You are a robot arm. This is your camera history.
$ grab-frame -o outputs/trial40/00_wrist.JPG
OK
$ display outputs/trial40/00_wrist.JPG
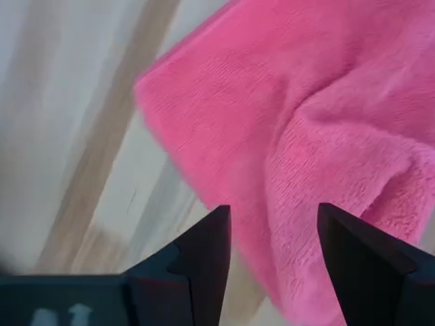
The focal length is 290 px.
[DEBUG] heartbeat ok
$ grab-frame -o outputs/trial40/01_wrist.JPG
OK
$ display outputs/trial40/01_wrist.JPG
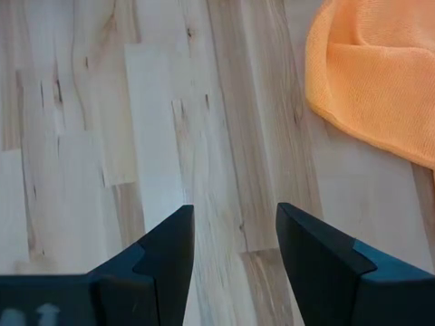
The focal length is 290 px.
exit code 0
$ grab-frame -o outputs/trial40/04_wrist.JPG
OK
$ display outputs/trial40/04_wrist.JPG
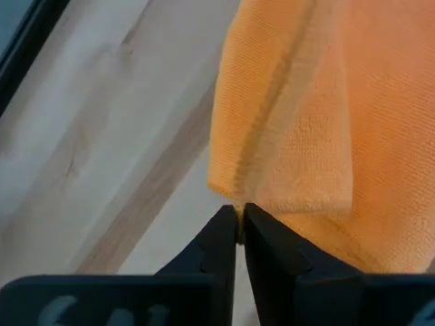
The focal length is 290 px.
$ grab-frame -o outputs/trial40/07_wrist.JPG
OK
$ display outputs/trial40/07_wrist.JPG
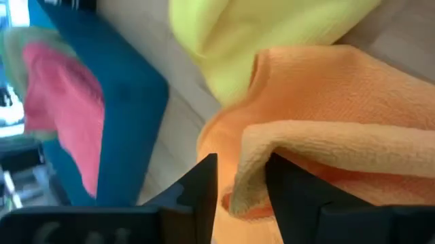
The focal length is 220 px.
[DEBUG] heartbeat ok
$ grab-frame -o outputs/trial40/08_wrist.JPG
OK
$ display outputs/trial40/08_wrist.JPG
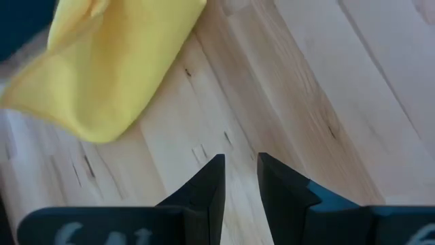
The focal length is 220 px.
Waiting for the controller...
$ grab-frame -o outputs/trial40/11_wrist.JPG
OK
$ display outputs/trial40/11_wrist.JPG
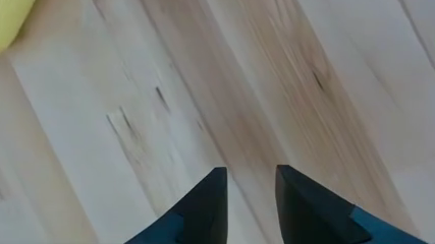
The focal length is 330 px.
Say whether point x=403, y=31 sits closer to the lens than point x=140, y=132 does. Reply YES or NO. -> YES.
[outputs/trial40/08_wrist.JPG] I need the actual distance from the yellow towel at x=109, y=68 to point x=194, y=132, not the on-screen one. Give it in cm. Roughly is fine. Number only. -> 10
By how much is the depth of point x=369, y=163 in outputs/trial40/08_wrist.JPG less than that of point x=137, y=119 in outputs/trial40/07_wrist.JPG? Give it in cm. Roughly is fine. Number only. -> 3
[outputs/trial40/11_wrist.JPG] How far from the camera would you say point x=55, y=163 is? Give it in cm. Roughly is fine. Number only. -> 21
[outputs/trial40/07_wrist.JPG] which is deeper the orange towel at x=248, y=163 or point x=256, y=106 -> point x=256, y=106
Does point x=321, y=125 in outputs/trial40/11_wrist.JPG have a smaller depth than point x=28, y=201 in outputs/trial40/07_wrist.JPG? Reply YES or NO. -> YES.
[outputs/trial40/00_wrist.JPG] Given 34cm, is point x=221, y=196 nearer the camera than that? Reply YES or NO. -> YES.
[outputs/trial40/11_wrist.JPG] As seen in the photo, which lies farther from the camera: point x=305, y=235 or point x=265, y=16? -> point x=265, y=16
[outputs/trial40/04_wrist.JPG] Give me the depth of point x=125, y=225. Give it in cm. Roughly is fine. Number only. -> 24
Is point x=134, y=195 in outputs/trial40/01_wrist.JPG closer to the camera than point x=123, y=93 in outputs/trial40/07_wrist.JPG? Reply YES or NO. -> NO.
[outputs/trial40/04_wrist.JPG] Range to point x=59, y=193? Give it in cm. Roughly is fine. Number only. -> 27
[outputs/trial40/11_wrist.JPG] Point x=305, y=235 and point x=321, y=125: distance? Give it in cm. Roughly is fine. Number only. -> 11
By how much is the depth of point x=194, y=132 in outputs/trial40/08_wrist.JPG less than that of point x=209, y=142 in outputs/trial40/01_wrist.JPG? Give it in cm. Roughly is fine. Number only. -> 8
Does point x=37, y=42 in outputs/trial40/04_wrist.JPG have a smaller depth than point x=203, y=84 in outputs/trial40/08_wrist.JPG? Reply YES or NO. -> NO.
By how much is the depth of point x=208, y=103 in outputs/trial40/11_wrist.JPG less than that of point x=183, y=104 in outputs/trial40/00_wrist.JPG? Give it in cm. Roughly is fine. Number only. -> 5
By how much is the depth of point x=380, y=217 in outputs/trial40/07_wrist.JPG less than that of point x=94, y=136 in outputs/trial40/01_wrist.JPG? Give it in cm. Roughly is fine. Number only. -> 27
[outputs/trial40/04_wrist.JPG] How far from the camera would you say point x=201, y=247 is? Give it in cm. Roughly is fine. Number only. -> 7
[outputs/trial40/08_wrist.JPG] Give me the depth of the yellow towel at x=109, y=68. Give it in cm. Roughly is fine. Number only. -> 21
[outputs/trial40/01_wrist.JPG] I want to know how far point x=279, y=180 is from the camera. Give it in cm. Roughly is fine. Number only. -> 29
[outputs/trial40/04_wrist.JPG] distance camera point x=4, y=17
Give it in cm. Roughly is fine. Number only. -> 32
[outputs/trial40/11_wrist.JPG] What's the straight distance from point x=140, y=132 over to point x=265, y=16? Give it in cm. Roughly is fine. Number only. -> 10
